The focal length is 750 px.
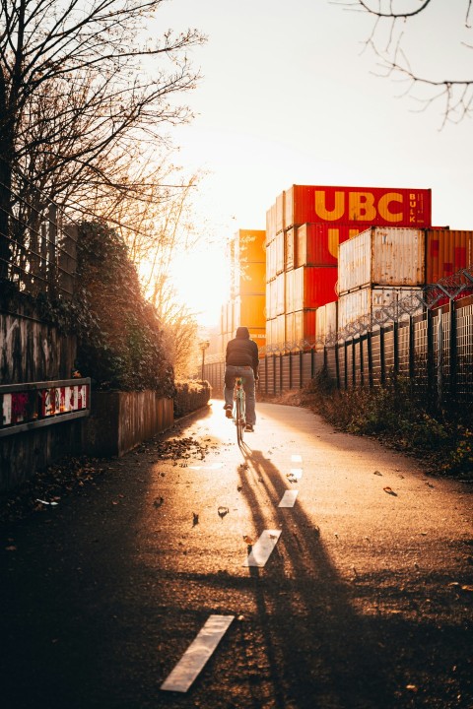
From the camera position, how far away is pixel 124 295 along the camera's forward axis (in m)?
12.0

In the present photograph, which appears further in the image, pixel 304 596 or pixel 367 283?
pixel 367 283

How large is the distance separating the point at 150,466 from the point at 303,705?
6849 mm

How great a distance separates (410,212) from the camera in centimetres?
5050

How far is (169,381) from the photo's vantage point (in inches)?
593

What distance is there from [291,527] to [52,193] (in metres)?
6.67

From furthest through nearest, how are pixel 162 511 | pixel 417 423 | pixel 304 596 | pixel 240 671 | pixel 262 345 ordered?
pixel 262 345, pixel 417 423, pixel 162 511, pixel 304 596, pixel 240 671

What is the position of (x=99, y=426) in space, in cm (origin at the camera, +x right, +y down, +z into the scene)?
(-179, 94, 980)

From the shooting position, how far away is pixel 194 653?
316cm

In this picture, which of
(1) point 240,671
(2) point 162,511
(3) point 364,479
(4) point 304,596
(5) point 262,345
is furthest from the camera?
(5) point 262,345

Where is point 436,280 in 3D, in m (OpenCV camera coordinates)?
(9.54, -3.56, 36.00)

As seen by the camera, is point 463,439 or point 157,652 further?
point 463,439

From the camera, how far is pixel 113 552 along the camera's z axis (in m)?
4.98

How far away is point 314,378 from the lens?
34.6 meters

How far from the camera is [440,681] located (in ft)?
9.64

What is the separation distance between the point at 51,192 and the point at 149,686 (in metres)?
8.81

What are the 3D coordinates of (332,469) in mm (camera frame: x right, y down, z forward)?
(1234, 1474, 9672)

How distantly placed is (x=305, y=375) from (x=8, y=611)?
1362 inches

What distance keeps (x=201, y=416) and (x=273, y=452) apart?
11.7 metres

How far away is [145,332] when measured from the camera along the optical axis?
1241cm

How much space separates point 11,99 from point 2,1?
1.42 m

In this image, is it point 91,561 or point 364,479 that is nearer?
point 91,561

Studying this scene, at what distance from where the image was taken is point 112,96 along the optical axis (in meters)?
9.79
